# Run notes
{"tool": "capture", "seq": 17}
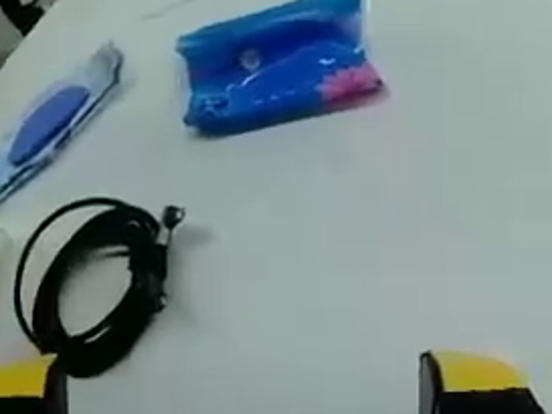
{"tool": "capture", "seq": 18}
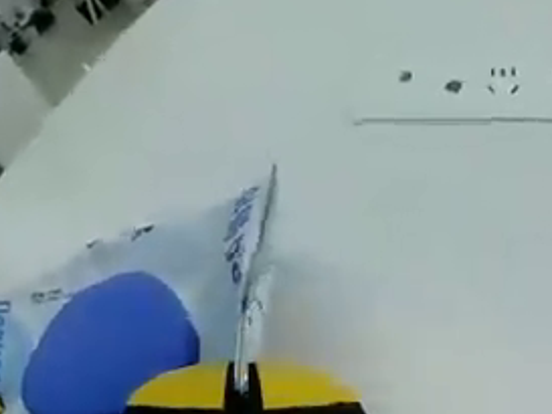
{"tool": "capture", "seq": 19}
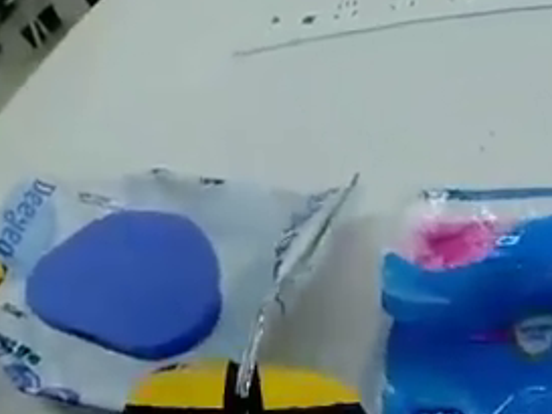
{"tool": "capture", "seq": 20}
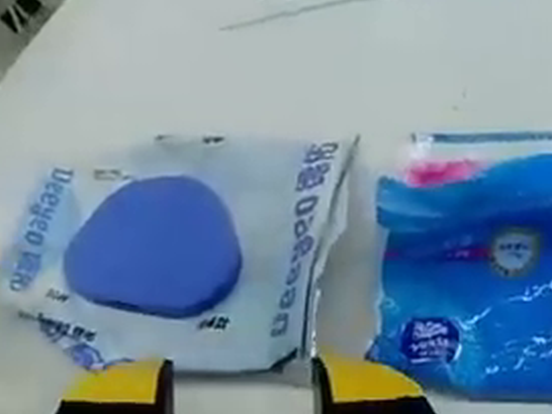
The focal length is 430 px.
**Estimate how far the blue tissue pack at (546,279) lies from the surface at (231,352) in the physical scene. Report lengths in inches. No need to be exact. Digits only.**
5

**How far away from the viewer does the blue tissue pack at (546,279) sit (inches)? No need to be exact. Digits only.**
5

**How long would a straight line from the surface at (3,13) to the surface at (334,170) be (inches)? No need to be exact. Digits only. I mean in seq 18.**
228

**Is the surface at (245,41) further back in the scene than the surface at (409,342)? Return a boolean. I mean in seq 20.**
true

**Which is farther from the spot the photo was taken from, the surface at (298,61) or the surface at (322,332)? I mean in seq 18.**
surface at (298,61)

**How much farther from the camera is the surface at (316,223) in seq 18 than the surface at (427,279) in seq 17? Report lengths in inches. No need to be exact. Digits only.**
2

